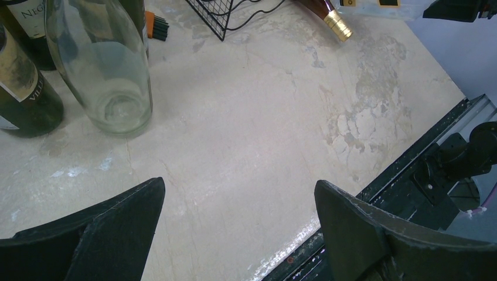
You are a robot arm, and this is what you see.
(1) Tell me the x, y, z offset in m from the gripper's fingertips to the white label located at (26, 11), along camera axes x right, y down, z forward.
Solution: -0.236, -0.165, 0.122
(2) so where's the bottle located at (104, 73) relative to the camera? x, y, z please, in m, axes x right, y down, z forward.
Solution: -0.134, -0.062, 0.229
